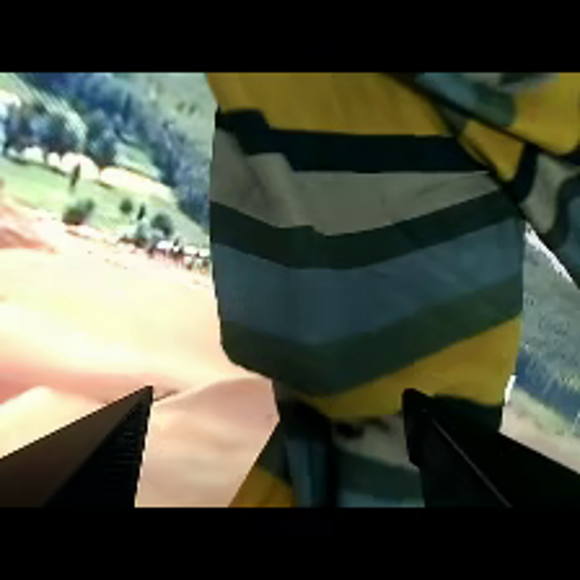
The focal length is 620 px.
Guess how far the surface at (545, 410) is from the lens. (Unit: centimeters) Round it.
35 centimeters.
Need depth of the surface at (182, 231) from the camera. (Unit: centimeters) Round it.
23 centimeters.
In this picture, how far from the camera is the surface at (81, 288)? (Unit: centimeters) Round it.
22 centimeters.
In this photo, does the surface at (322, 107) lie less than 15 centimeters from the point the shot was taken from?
No.
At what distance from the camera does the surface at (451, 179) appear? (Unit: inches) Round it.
9 inches.
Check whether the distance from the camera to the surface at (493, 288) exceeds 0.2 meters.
Yes.
